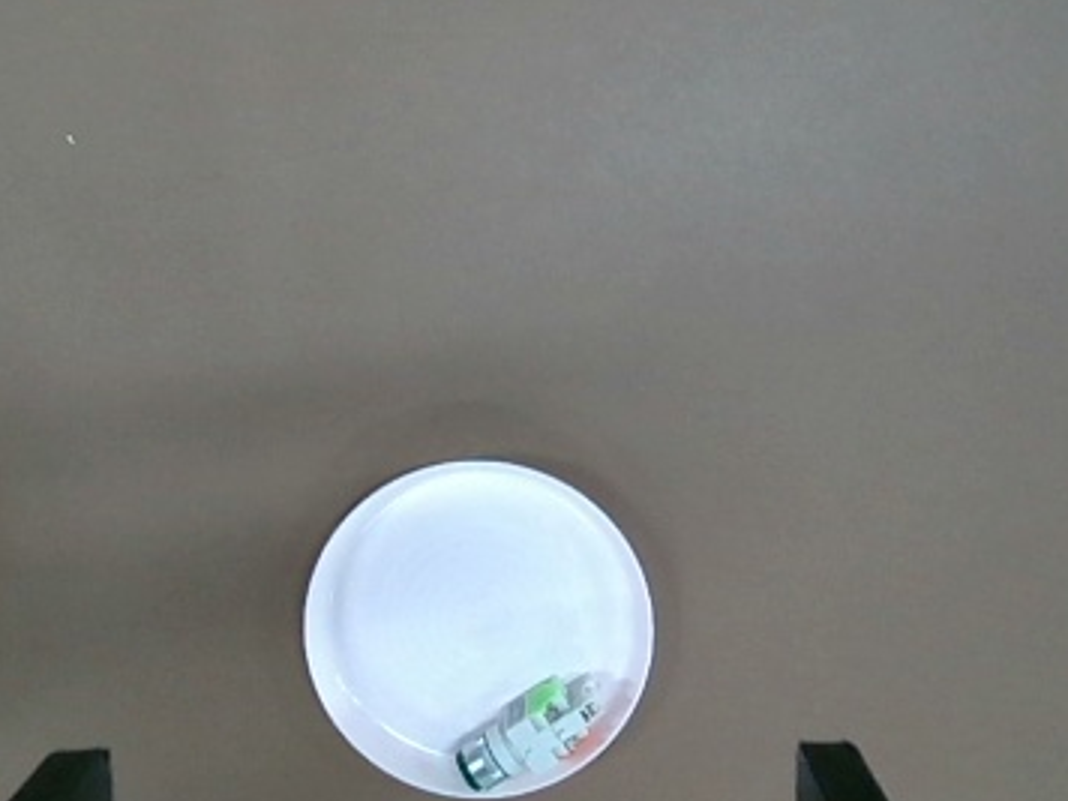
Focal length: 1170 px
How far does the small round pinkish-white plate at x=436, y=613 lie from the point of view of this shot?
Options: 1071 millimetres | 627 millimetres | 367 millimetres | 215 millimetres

627 millimetres

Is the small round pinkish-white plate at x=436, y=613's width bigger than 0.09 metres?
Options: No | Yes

Yes

